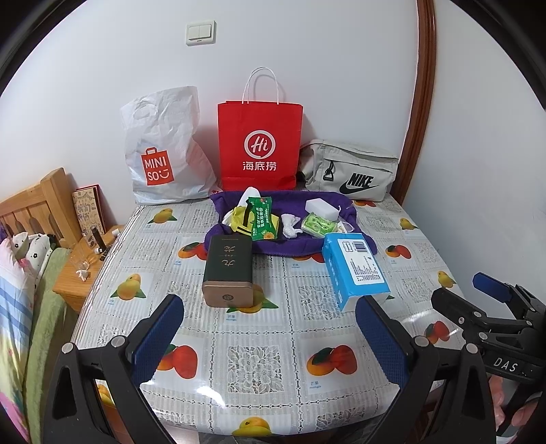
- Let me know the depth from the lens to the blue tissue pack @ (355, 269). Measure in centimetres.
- around 35 centimetres
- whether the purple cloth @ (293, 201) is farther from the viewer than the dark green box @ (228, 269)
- yes
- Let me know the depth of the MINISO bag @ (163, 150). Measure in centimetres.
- around 44 centimetres
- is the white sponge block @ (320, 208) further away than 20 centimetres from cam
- yes
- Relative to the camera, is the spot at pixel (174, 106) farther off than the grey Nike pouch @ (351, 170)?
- no
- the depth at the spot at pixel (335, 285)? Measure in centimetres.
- around 37 centimetres
